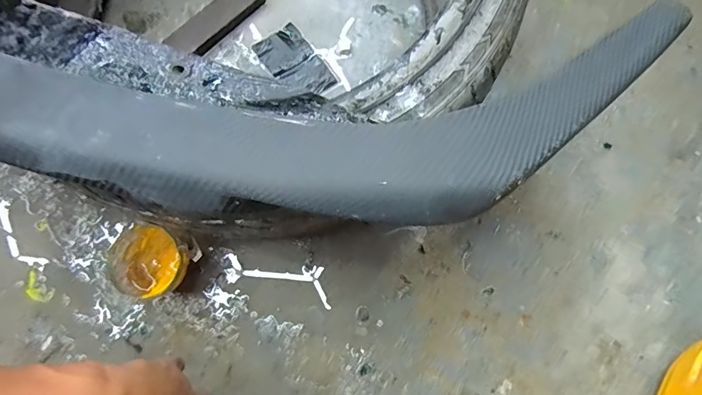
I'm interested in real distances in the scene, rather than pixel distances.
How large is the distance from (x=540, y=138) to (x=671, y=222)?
1.304 ft

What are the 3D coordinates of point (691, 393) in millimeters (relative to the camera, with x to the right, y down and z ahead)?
(365, 211, 467)

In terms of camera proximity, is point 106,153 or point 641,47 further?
point 641,47

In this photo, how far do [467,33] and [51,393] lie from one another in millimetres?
410

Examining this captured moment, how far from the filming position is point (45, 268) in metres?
0.536

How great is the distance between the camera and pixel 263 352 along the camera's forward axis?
530mm

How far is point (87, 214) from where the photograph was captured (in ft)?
1.804

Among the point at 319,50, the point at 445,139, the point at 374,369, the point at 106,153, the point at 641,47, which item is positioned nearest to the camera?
the point at 106,153

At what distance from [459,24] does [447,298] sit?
0.331 m

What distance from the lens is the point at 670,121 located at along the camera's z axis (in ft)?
2.033

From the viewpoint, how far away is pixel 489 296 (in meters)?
0.556

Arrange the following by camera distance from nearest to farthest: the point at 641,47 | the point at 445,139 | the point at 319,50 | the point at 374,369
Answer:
the point at 445,139 → the point at 641,47 → the point at 374,369 → the point at 319,50

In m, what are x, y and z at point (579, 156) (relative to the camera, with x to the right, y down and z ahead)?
(0.316, -0.057, 0.603)

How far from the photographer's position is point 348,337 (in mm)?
536

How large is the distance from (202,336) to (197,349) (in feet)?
0.051

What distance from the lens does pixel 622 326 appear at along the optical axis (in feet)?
1.815

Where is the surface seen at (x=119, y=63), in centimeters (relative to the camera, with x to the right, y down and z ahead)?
(-17.5, -10.1, 32.8)

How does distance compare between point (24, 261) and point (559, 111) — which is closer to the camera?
point (559, 111)

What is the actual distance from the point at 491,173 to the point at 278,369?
362 mm

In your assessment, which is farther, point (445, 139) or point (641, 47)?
point (641, 47)

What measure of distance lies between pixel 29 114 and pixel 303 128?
18.0 centimetres

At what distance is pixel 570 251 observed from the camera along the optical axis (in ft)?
1.876

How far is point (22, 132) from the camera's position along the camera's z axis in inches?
11.23
